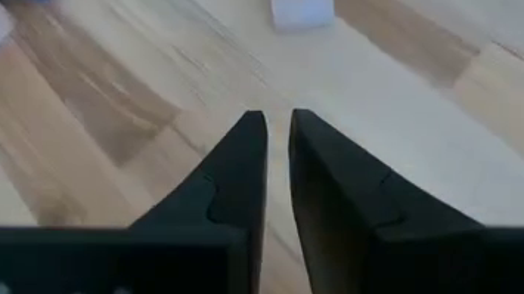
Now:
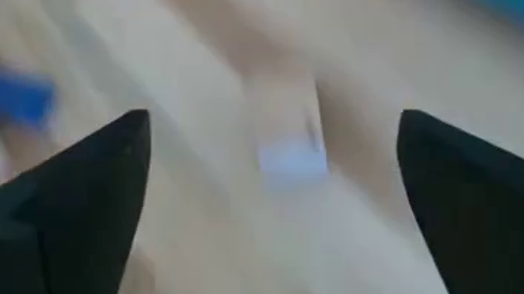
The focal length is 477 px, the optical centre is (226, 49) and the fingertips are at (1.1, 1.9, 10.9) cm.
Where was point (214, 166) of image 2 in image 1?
[224, 18]
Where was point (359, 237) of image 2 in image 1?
[367, 70]
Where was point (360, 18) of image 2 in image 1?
out of view
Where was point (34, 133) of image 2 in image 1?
[39, 2]
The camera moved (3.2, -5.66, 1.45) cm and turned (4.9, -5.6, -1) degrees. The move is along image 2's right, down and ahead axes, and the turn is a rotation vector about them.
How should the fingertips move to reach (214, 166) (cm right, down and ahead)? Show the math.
Same point in image 1: (224, 18)
Lens distortion: small
Corrected for the turn = (224, 18) rotated by (-4.9, 5.6, 1) degrees = (271, 59)
Parallax in y = 59 - 166 = -107 px
Pixels from centre = 59 - 49 = 10 px
Depth = (focal length · move down - pixels from centre · move ahead) / parallax = (477 · (-5.66) - 10 · 1.45) / (-107) = (-2699.82 - 14.5) / (-107) = -2714.32 / (-107) = 25.4 cm
Right of the camera = (x - centre x) · depth / focal length = (214 - 226) · 25.4 / 477 = -0.6 cm
Down from the camera = (y - centre y) · depth / focal length = (166 - 49) · 25.4 / 477 = 6.2 cm
Offset = (right, down, depth) - fingertips = (-0.6, 6.2, 25.4) - (1.1, 1.9, 10.9) = (-1.7, 4.3, 14.5) cm
Would the fingertips close on that exact spot? no
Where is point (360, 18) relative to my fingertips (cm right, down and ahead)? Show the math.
Same point in image 1: out of view, so can't triangulate
Estimated depth ≈ 28.4 cm
Right of the camera = (x - centre x) · depth / focal length = (360 - 226) · 28.4 / 477 = 8.0 cm
Down from the camera = (y - centre y) · depth / focal length = (18 - 49) · 28.4 / 477 = -1.8 cm
Offset = (right, down, depth) - fingertips = (8.0, -1.8, 28.4) - (1.1, 1.9, 10.9) = (6.9, -3.7, 17.5) cm
Would the fingertips close on that exact spot? no
